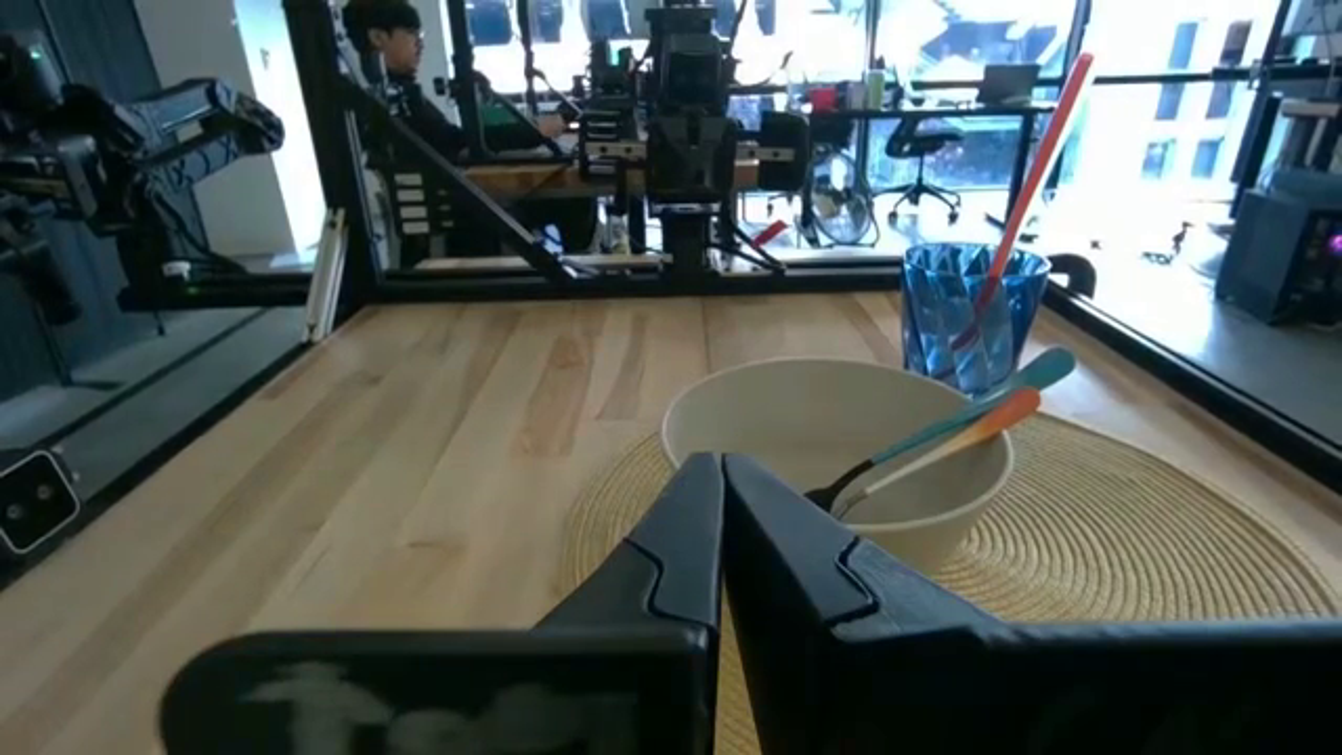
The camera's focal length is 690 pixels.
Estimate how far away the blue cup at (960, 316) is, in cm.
40.5
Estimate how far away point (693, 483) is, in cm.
9.2
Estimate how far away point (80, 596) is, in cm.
33.7
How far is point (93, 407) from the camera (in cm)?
245.5
